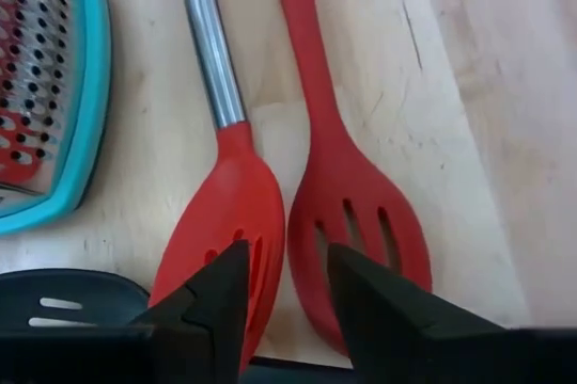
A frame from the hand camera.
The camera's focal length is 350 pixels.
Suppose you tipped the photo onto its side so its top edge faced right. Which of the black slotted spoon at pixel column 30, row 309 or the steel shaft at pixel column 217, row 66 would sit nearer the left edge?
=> the black slotted spoon
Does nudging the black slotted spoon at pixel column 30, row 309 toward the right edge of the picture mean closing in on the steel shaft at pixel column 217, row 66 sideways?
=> yes
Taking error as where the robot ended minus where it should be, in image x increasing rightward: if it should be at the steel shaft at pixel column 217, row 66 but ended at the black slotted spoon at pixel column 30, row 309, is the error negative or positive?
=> negative
